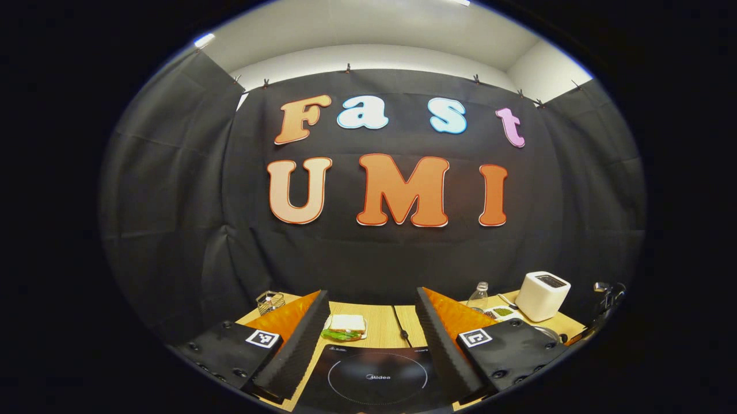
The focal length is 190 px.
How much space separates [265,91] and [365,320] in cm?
155.8

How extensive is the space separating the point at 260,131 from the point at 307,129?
12.03 inches

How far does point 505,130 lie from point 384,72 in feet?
2.454

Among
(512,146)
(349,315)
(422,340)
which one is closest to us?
(422,340)

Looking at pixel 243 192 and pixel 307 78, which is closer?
pixel 243 192

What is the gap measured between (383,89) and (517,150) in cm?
74.1

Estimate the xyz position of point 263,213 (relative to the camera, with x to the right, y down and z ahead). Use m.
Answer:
(-0.465, 0.026, 0.722)

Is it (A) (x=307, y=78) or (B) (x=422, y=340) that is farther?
(A) (x=307, y=78)

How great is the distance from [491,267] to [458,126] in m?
0.702

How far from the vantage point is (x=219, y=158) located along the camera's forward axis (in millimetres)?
650

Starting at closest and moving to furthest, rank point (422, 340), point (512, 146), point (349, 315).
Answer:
point (422, 340) → point (349, 315) → point (512, 146)

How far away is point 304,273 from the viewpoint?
2.308ft

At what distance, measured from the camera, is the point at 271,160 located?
2.413 feet

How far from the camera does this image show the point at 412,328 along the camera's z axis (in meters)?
0.444

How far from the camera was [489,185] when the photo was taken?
0.610 m

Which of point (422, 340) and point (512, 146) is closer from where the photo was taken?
point (422, 340)

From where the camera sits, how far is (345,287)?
0.677 meters

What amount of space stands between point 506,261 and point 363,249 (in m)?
0.642

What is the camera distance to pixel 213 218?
1.950ft

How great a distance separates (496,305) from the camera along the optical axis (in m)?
0.470

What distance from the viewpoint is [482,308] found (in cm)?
33.9

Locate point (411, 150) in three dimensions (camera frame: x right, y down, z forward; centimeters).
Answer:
(16.9, -25.5, 66.5)

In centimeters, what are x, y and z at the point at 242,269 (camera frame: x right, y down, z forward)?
(-58.4, 32.6, 65.7)
